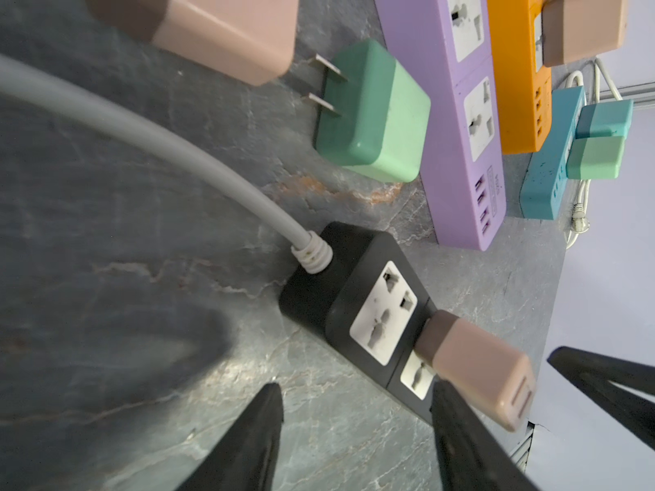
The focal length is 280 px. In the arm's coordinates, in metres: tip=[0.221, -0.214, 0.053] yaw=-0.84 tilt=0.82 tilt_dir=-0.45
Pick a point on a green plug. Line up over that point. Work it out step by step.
Green plug: at (373, 111)
Where the gripper would land: (282, 350)
Gap right in the picture ≈ 0.027 m
Gap up in the picture ≈ 0.093 m
Picture right, in the arm's axes = (cos(yaw), sin(yaw)) = (cos(-0.84), sin(-0.84)) = (0.667, -0.745)
Picture up, in the arm's axes = (-sin(yaw), cos(yaw)) = (0.745, 0.667)
Move = gap right * picture right + gap up * picture up = 0.027 * (0.667, -0.745) + 0.093 * (0.745, 0.667) = (0.087, 0.042) m
New position = tip + move = (0.221, -0.214) + (0.087, 0.042) = (0.308, -0.172) m
Distance to move = sqrt(0.087^2 + 0.042^2) = 0.097 m
Lined up before moving (within 0.02 m)? 0.097 >= 0.02, so no
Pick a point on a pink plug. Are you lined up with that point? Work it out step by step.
Pink plug: at (477, 366)
Where the gripper would land: (282, 350)
Gap right in the picture ≈ 0.056 m
Gap up in the picture ≈ -0.005 m
Picture right, in the arm's axes = (cos(yaw), sin(yaw)) = (cos(-0.84), sin(-0.84)) = (0.667, -0.745)
Picture up, in the arm's axes = (-sin(yaw), cos(yaw)) = (0.745, 0.667)
Move = gap right * picture right + gap up * picture up = 0.056 * (0.667, -0.745) + (-0.005) * (0.745, 0.667) = (0.034, -0.045) m
New position = tip + move = (0.221, -0.214) + (0.034, -0.045) = (0.255, -0.259) m
Distance to move = sqrt(0.034^2 + (-0.045)^2) = 0.056 m
Lined up (within 0.02 m)? 0.056 >= 0.02, so no
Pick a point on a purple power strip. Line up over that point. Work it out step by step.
Purple power strip: at (459, 123)
Where the gripper would land: (282, 350)
Gap right in the picture ≈ 0.087 m
Gap up in the picture ≈ 0.097 m
Picture right, in the arm's axes = (cos(yaw), sin(yaw)) = (cos(-0.84), sin(-0.84)) = (0.667, -0.745)
Picture up, in the arm's axes = (-sin(yaw), cos(yaw)) = (0.745, 0.667)
Move = gap right * picture right + gap up * picture up = 0.087 * (0.667, -0.745) + 0.097 * (0.745, 0.667) = (0.130, 0.000) m
New position = tip + move = (0.221, -0.214) + (0.130, 0.000) = (0.351, -0.214) m
Distance to move = sqrt(0.130^2 + 0.000^2) = 0.130 m
Lined up before moving (within 0.02 m)? 0.130 >= 0.02, so no
